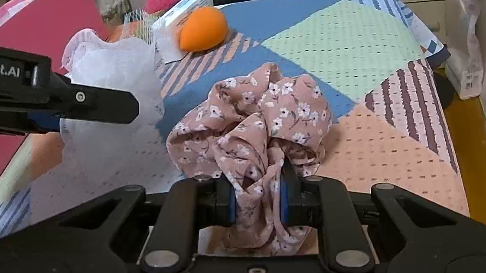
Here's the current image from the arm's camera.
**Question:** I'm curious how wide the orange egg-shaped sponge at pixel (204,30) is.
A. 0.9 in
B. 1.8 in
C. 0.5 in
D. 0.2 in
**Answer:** B. 1.8 in

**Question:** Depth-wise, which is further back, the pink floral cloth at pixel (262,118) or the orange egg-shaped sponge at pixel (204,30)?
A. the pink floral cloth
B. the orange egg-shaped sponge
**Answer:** B. the orange egg-shaped sponge

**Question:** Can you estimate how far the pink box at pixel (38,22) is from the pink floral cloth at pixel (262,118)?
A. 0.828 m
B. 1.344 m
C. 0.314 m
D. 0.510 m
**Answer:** C. 0.314 m

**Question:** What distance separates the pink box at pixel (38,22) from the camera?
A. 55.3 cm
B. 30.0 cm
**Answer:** B. 30.0 cm

